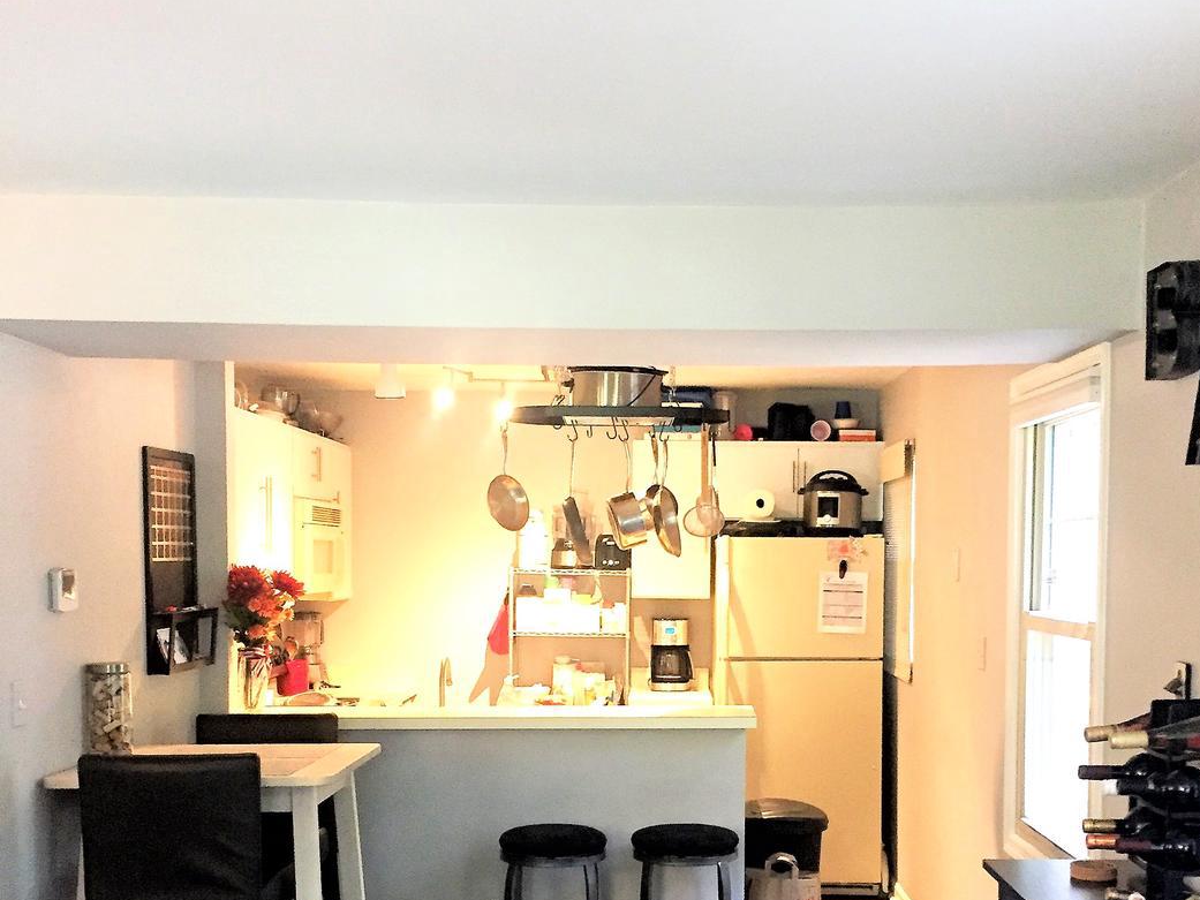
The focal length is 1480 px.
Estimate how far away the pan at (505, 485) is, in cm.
561.7
